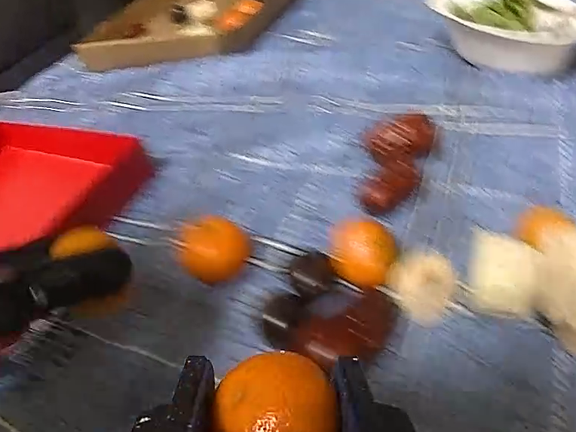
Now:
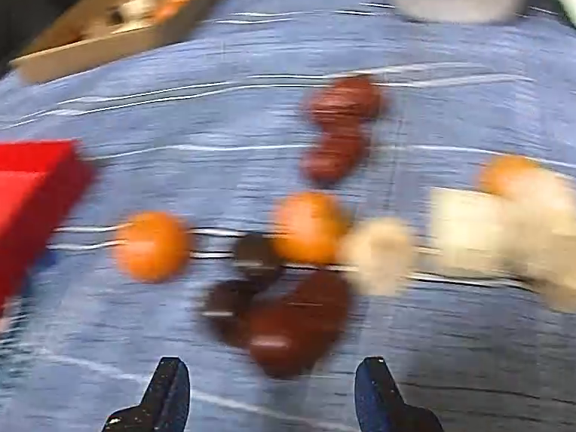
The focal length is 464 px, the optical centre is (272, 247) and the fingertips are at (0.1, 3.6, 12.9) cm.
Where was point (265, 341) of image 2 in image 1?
[313, 350]
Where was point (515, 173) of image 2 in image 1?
[548, 224]
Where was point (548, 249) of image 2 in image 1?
[569, 297]
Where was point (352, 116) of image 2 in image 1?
[406, 152]
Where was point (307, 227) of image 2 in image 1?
[359, 252]
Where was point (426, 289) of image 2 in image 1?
[459, 319]
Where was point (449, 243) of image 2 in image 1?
[484, 281]
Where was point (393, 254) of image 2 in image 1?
[433, 286]
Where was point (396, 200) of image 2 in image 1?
[440, 235]
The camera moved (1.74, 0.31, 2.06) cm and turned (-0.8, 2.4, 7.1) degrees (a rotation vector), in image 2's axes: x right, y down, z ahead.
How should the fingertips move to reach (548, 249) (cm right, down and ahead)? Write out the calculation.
In image 1: (569, 297)
Lens distortion: too large to triangulate
Estimated depth ≈ 13.7 cm
Right of the camera ≈ 9.3 cm
Down from the camera ≈ 0.1 cm
From the fingertips = (right, down, depth) − fingertips = (9.3, 0.1, 13.7) − (0.1, 3.6, 12.9) = (9.2, -3.5, 0.8) cm
If I closed now, would that point be between the fingertips? no
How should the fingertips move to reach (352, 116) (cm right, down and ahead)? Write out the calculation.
In image 1: (406, 152)
Lens distortion: too large to triangulate
Estimated depth ≈ 25.4 cm
Right of the camera ≈ 4.5 cm
Down from the camera ≈ -7.4 cm
From the fingertips = (right, down, depth) − fingertips = (4.5, -7.4, 25.4) − (0.1, 3.6, 12.9) = (4.4, -11.0, 12.5) cm
If I closed now, would that point be between the fingertips? no
